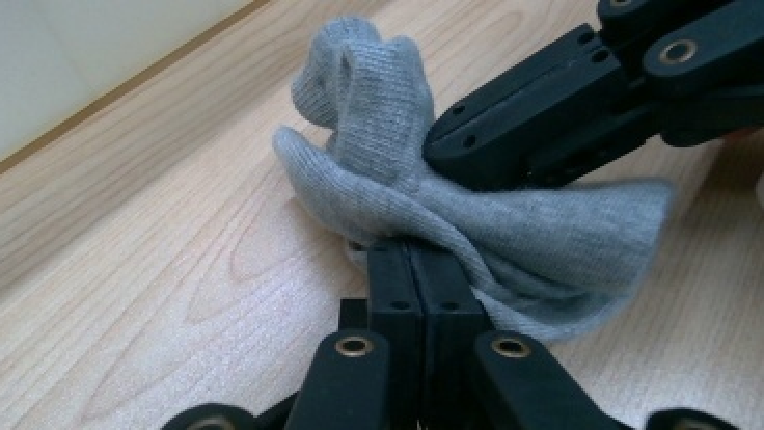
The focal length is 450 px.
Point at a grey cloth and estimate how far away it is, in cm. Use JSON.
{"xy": [553, 248], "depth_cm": 7.8}
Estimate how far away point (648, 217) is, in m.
0.071
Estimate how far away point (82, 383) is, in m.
0.107
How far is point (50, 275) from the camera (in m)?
0.122
